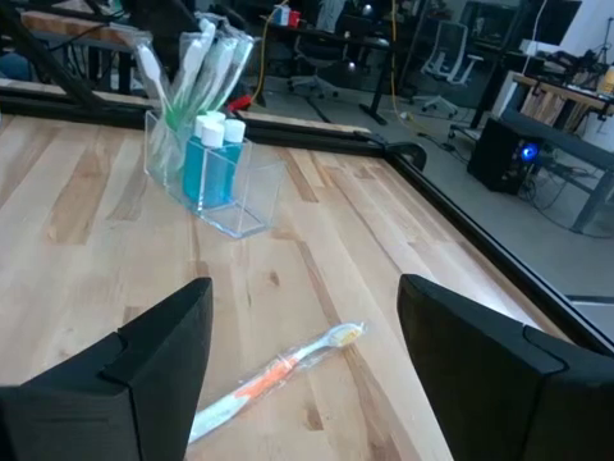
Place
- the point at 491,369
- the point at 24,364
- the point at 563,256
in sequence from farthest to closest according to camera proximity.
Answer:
1. the point at 563,256
2. the point at 24,364
3. the point at 491,369

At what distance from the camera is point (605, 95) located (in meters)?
2.898

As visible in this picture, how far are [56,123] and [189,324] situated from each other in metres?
0.638

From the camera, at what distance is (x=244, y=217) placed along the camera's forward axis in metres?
0.475

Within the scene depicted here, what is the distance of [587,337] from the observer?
400mm

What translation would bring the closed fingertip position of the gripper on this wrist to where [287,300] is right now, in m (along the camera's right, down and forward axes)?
(-0.020, 0.043, 0.256)

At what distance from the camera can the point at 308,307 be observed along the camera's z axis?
36.4 cm

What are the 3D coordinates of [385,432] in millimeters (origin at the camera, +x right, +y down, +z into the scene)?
(50, 130, 273)

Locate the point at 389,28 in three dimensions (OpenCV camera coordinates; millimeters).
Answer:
(829, -2049, 4289)

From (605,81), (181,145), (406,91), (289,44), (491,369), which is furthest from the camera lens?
(406,91)

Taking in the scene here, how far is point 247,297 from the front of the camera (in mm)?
357

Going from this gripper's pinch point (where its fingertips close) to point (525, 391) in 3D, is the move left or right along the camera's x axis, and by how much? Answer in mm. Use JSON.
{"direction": "right", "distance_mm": 33}

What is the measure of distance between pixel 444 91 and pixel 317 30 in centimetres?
224.4

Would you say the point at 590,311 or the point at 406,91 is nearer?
the point at 590,311

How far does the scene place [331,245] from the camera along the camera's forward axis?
466 mm

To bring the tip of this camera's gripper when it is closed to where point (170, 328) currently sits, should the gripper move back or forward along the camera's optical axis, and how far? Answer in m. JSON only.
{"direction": "back", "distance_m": 0.035}

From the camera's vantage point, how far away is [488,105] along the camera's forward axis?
4.922 metres

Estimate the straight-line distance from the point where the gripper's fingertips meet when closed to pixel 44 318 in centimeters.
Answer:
26.0

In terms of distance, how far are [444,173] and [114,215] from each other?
338.0 cm

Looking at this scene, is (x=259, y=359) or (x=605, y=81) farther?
(x=605, y=81)

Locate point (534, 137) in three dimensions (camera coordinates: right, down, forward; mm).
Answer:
(1630, -670, 3128)

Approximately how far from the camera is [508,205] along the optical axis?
3.157 metres

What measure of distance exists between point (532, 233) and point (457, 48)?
3.147m

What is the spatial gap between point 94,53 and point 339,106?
3483 millimetres

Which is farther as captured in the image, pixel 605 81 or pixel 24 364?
pixel 605 81

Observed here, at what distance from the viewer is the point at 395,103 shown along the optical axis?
17.010 feet

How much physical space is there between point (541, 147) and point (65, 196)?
3.494 m
